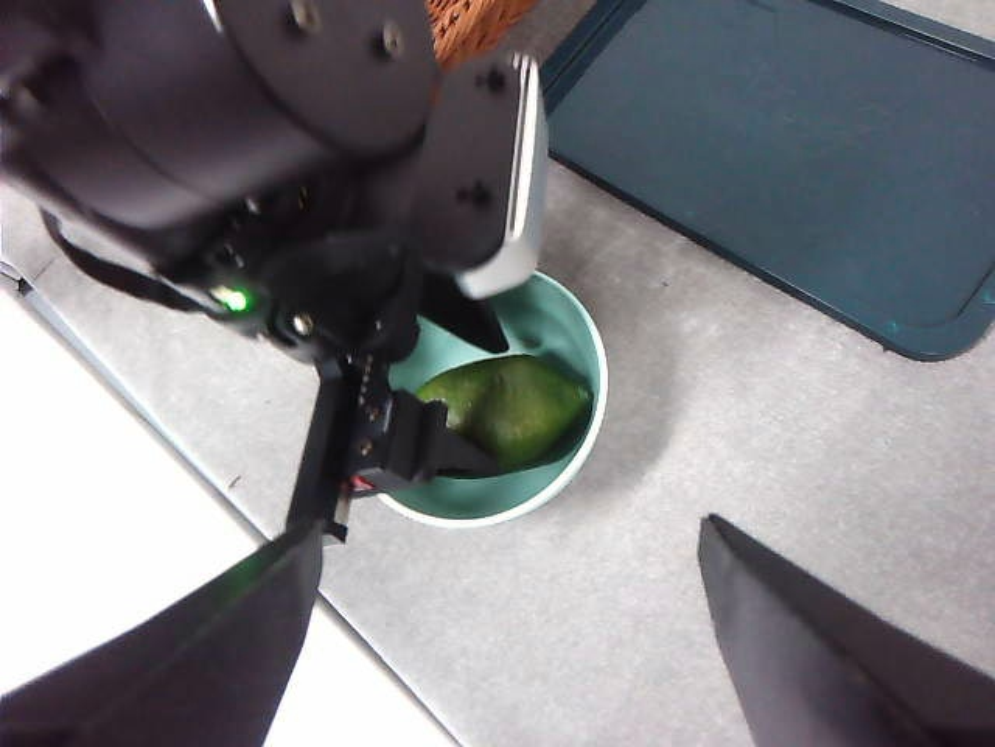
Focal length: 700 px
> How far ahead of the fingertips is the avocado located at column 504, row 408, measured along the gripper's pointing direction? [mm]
167 millimeters
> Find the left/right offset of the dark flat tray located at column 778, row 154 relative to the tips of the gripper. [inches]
right: 5.4 inches
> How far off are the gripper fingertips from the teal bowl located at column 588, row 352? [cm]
18.8 centimeters
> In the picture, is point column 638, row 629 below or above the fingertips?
below
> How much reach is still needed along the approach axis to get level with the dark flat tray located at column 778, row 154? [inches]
10.7 inches
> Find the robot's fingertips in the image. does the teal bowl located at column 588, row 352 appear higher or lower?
higher
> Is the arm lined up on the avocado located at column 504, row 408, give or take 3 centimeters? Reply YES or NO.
NO
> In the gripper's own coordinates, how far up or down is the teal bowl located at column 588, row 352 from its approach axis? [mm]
down: 30 millimeters
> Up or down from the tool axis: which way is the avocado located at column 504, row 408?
down
